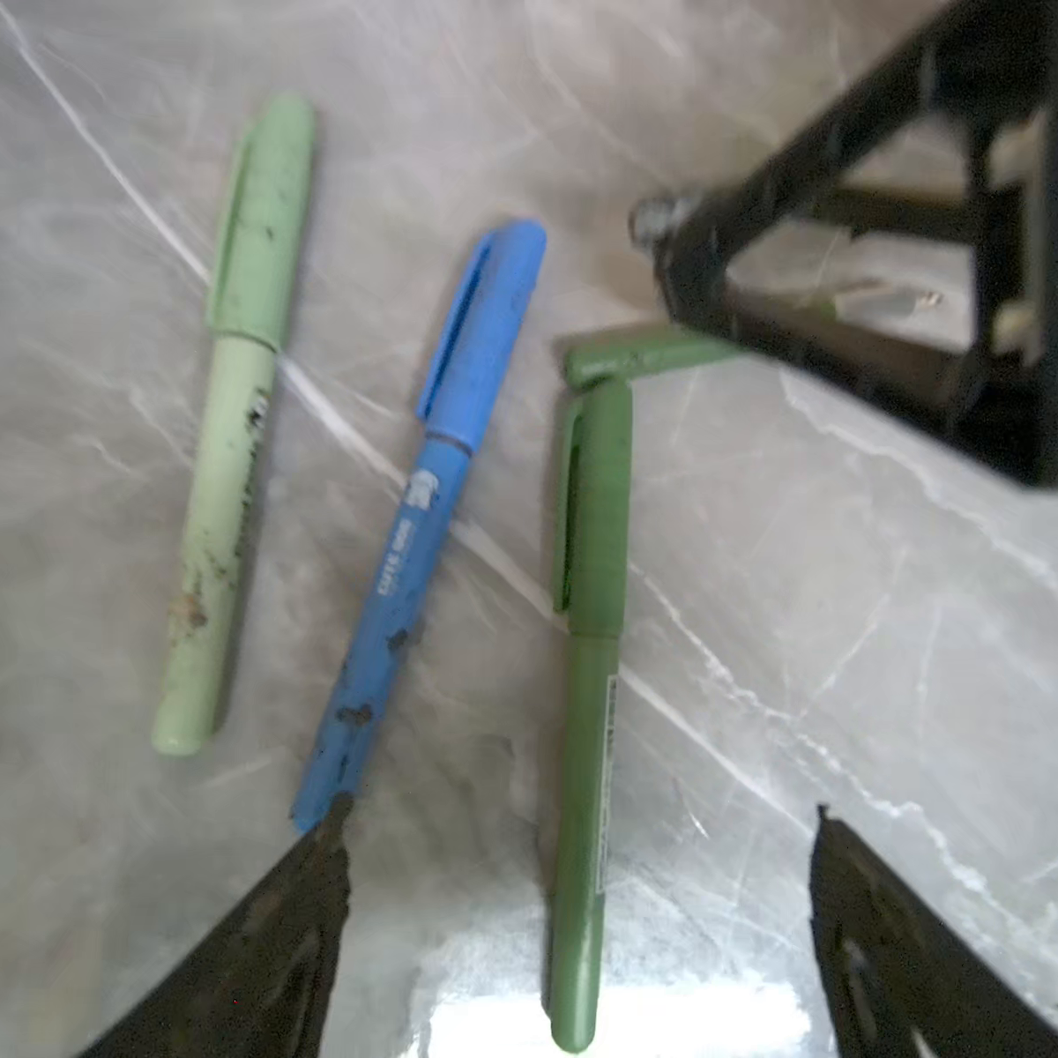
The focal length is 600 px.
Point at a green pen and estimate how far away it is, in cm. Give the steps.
Location: (272, 163)
Endpoints: (184, 753), (279, 97)
Span in pixels = √((279 - 184)² + (753 - 97)²) = 663 px
Physical span ≈ 13.7 cm
Depth = focal length × physical span / span in pixels = 600 × 13.7 / 663 = 12.4 cm
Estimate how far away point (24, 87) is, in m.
0.136
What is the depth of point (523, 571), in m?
0.146
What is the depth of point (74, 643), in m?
0.121
